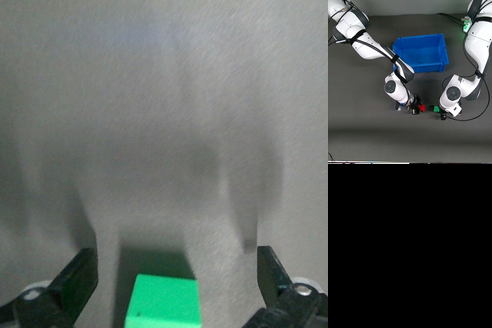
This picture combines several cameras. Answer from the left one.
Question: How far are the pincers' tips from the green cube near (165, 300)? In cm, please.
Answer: About 2.8 centimeters from the green cube near (165, 300).

